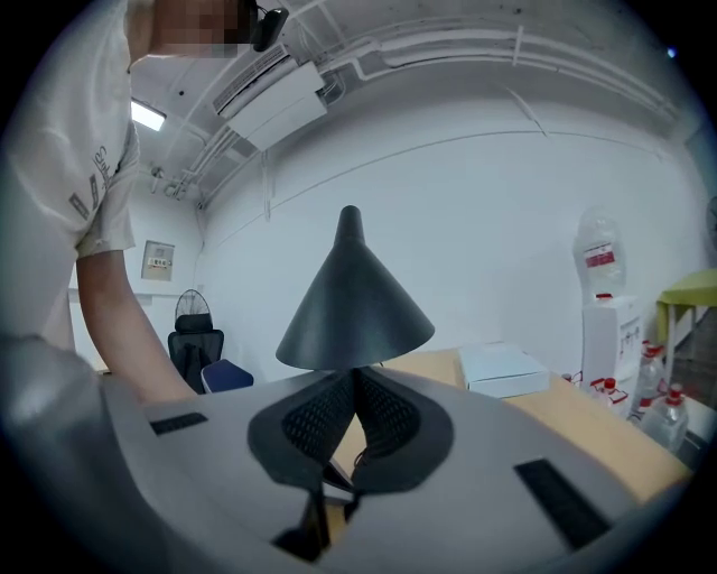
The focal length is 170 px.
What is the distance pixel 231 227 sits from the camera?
184.8 centimetres

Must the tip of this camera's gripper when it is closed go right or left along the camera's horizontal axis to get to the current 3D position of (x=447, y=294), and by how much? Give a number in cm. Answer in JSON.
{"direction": "right", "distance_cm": 51.5}

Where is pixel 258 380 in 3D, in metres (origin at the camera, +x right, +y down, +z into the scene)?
(-1.057, 1.012, 1.455)

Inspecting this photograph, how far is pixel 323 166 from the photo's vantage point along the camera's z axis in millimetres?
1350

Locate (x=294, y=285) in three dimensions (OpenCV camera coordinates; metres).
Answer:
(-0.543, 0.018, 1.335)

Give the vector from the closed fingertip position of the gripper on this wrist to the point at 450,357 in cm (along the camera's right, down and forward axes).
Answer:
(46.3, 31.9, 64.5)

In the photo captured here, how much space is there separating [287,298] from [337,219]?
0.770m

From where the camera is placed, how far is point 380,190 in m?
1.123

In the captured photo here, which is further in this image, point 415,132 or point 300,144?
point 300,144

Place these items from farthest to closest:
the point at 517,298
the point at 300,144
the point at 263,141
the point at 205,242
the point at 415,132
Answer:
the point at 205,242 > the point at 300,144 > the point at 263,141 > the point at 415,132 > the point at 517,298

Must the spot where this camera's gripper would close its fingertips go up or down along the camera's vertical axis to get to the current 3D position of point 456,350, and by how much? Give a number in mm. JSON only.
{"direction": "down", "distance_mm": 322}

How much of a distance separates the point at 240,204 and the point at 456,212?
7.918 feet

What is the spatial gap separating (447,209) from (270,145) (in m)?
1.926

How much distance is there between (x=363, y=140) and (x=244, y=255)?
5.476ft

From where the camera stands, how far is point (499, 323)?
2.593ft

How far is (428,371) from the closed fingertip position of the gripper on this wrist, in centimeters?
69.8

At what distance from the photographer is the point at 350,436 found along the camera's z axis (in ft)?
1.078

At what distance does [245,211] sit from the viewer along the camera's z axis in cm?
173.9

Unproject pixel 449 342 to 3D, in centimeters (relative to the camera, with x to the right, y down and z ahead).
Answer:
(52.2, 34.6, 88.8)

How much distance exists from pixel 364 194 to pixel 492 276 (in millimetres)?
1012

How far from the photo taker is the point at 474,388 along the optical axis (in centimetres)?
37.0

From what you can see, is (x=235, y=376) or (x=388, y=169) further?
(x=388, y=169)

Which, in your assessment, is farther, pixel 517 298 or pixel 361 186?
pixel 361 186

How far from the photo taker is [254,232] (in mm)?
1618

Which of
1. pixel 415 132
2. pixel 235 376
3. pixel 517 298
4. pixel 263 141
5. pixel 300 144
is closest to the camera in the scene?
pixel 517 298

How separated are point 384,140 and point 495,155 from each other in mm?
864

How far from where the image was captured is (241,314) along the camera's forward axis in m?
1.605
